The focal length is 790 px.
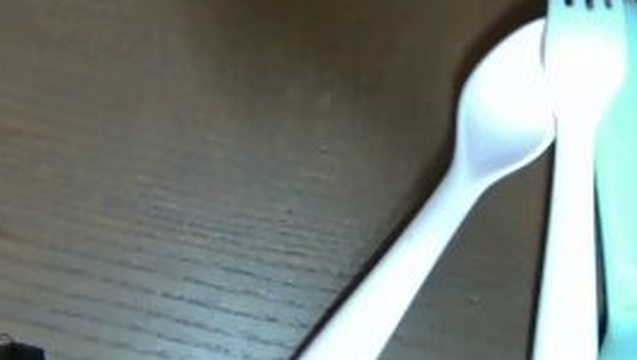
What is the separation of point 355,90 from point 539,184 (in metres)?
0.065

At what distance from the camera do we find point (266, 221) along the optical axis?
245 millimetres

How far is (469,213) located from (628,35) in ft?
0.242

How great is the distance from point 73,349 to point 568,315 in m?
0.151

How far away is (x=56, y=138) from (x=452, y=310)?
0.131 m

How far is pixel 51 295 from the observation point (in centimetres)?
24.9

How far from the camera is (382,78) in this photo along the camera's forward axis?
240 millimetres

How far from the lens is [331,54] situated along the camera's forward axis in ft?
0.785

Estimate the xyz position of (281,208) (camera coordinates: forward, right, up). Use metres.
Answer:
(0.245, -0.011, -0.008)

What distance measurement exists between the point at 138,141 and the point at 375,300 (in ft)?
0.282

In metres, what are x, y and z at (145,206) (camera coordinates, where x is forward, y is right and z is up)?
(0.245, -0.051, -0.007)

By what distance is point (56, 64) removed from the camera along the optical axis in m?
0.241

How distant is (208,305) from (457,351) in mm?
78

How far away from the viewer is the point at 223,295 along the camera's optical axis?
248 mm

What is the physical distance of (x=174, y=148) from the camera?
0.243 m

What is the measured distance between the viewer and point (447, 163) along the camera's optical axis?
242 mm

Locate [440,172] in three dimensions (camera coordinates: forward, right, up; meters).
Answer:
(0.242, 0.038, 0.002)

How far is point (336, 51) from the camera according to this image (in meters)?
0.239
